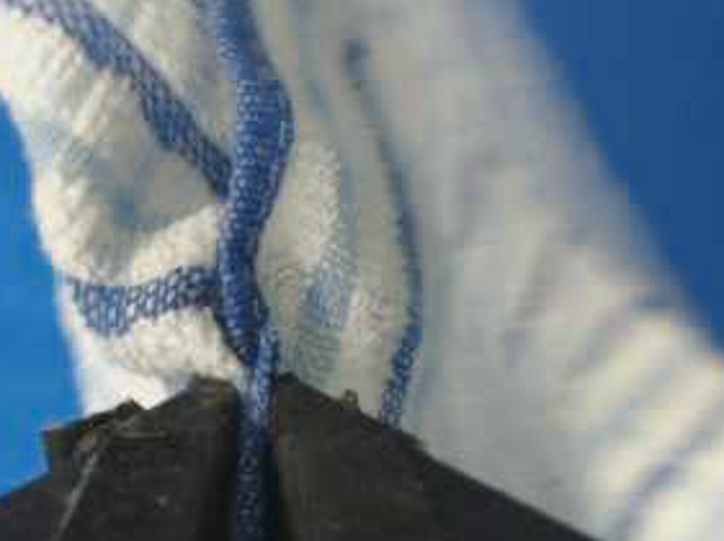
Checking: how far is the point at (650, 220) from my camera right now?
~0.367 m
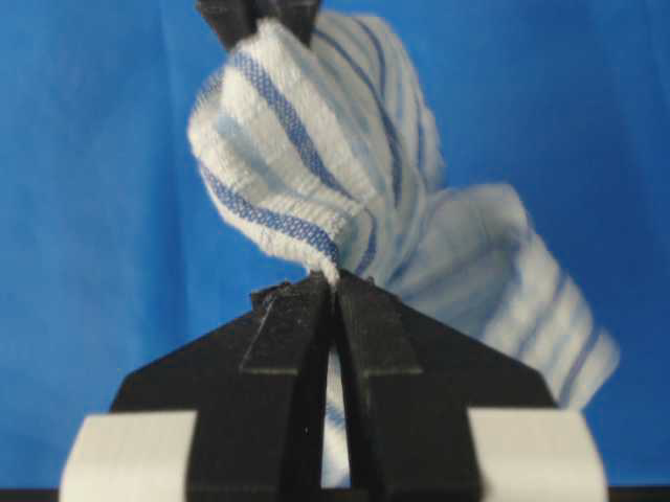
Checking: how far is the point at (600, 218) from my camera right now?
~0.363 m
